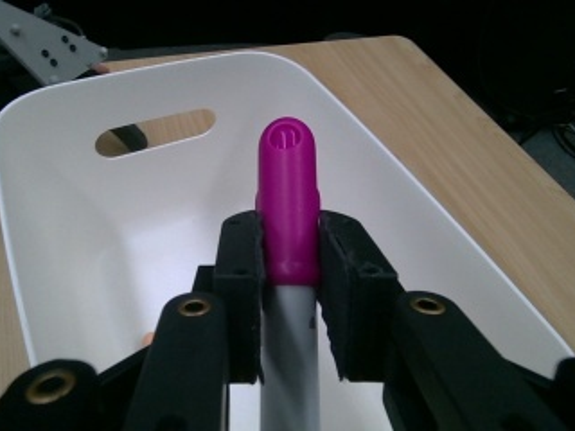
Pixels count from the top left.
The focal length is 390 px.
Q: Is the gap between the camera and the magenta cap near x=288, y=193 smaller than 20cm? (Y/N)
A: Y
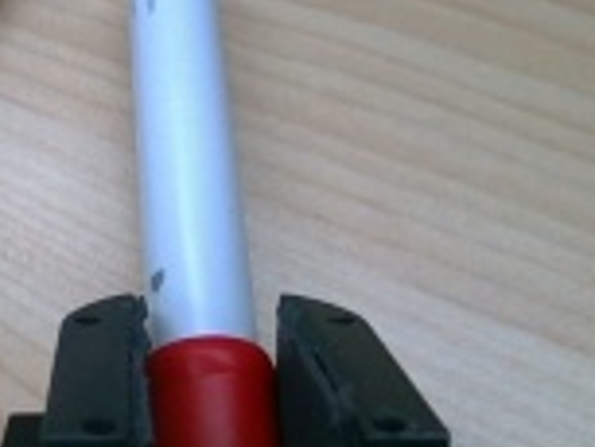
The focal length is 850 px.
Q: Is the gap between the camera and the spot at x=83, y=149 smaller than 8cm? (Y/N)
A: N
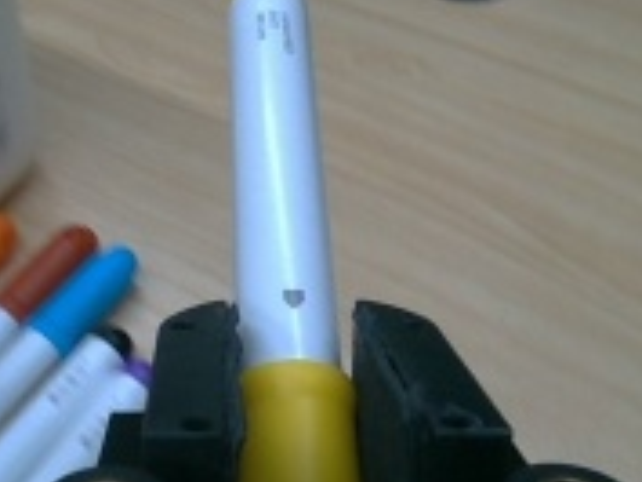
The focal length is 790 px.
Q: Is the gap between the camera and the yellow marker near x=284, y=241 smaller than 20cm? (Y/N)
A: Y
